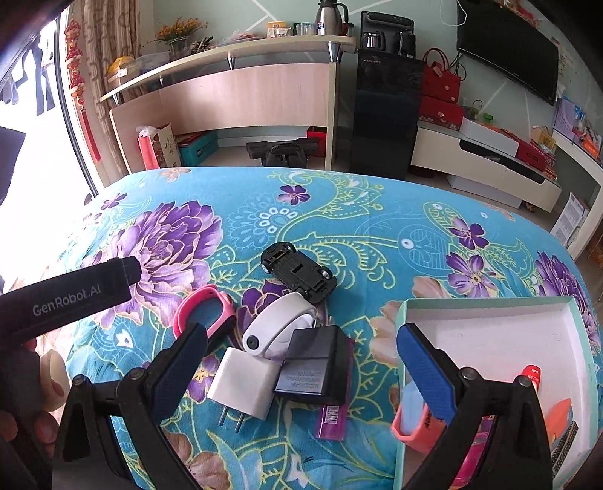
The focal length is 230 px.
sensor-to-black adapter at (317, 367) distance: 13.0 cm
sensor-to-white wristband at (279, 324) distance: 14.3 cm
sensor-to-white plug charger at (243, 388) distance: 12.9 cm
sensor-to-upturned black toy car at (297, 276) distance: 19.2 cm
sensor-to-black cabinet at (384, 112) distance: 89.4 cm
